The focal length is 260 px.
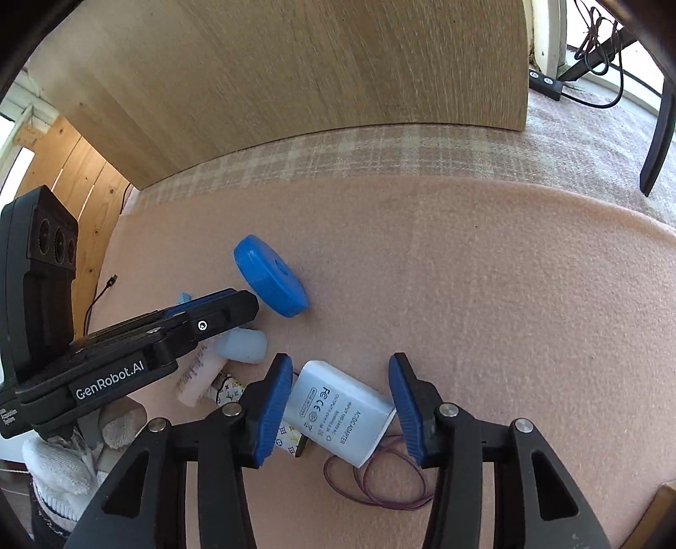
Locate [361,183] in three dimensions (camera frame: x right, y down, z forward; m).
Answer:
(0.014, -0.071, 0.158)

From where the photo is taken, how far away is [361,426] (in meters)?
0.101

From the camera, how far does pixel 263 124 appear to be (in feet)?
0.621

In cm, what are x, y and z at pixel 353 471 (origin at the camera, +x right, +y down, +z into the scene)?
(0.8, 9.6, 11.7)

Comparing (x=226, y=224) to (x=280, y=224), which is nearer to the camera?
(x=280, y=224)

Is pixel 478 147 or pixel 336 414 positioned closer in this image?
pixel 336 414

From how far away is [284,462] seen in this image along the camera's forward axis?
0.437 ft

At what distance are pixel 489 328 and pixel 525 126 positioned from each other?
14.3cm

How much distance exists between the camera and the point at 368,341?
133 mm

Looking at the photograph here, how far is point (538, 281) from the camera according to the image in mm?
104

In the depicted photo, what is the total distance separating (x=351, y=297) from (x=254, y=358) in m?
0.070

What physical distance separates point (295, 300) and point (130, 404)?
0.394 feet

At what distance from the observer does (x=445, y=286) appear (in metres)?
0.124

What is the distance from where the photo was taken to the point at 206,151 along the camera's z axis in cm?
23.4

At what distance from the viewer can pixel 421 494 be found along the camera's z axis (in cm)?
10.0

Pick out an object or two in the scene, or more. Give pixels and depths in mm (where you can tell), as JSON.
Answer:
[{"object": "small pale blue cup", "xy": [243, 346], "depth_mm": 146}, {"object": "thin purple cord", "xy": [376, 482]}, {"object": "white AC adapter", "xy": [338, 414], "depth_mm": 106}, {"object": "pink tube", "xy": [197, 378], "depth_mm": 138}]

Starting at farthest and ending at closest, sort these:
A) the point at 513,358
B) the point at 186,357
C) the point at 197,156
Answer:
the point at 197,156
the point at 186,357
the point at 513,358

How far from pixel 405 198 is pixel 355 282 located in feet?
0.191
